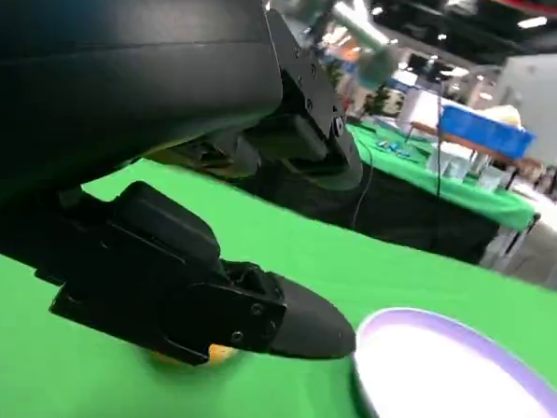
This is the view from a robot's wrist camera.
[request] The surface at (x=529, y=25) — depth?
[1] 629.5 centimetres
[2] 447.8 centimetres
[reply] 2
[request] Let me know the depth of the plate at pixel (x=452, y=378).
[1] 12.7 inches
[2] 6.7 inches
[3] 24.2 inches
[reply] 1
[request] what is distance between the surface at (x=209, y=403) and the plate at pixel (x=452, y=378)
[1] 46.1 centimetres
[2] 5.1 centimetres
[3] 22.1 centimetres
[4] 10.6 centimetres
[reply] 3
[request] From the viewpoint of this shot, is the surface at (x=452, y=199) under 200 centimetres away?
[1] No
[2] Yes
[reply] 2
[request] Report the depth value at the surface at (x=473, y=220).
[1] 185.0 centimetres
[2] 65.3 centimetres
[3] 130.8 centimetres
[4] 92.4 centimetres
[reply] 4
